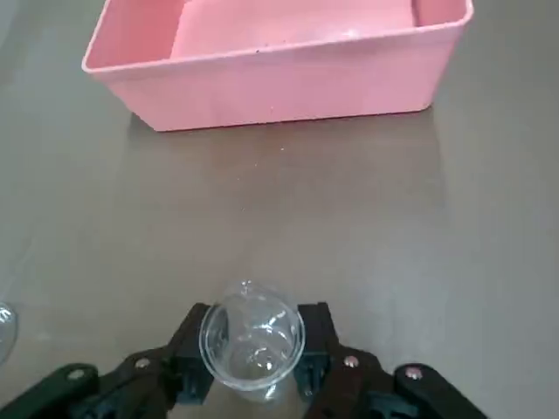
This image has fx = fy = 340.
Identify whichever of the tray located at column 279, row 60 and the spot at pixel column 136, row 231 lies farther from the camera. Use a full sentence. Of the tray located at column 279, row 60 and the spot at pixel column 136, row 231, the more distant from the viewpoint is the spot at pixel column 136, row 231.
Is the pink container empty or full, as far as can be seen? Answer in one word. Empty
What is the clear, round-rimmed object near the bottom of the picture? a clear plastic cup
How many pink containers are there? just one
